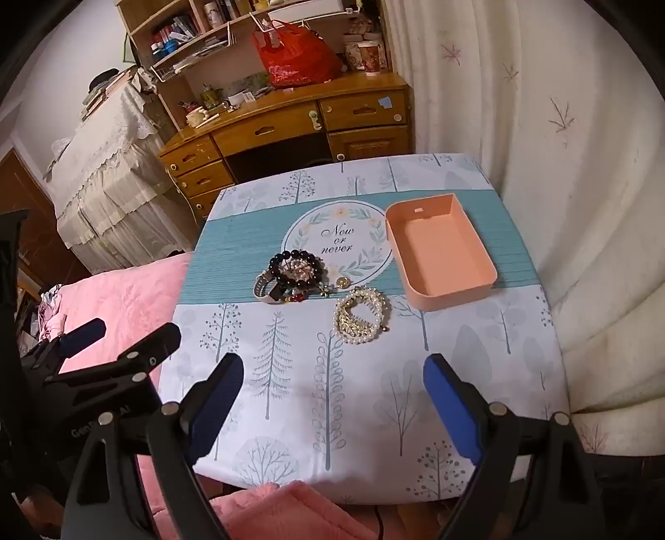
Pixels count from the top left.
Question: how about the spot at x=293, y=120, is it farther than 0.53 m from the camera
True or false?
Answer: true

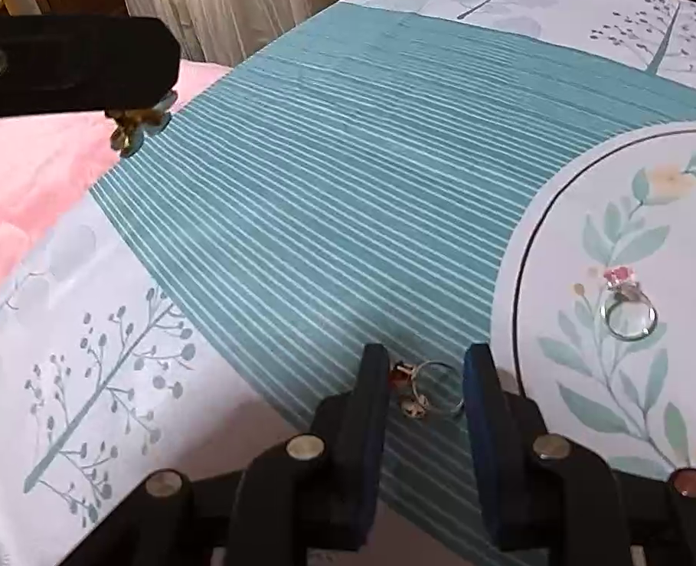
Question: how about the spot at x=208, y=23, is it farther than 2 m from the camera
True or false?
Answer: false

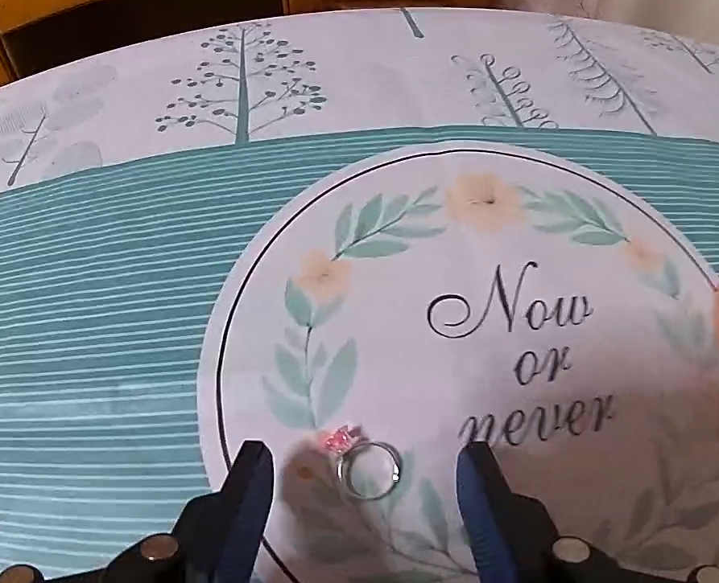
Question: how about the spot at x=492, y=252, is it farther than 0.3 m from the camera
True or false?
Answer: false

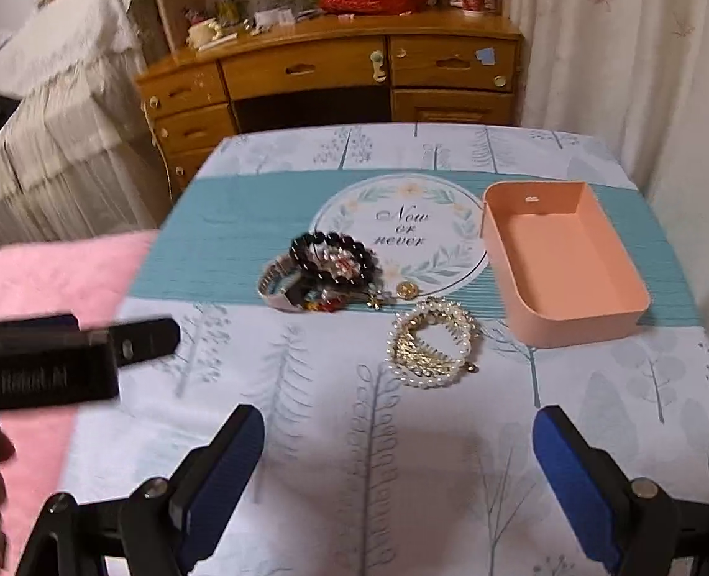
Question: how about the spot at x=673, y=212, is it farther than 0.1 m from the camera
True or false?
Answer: true

